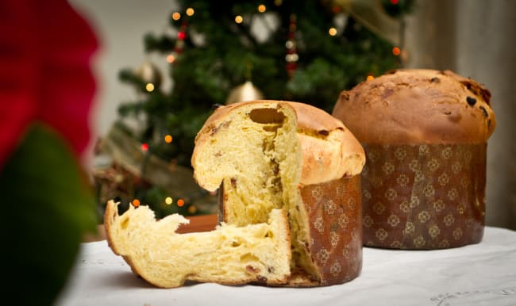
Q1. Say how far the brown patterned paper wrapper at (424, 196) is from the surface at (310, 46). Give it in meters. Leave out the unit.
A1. 0.58

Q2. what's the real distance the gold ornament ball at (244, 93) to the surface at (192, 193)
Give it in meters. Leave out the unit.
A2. 0.32

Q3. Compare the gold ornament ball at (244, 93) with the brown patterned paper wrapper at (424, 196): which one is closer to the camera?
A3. brown patterned paper wrapper

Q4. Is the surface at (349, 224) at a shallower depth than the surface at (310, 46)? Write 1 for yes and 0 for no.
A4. 1

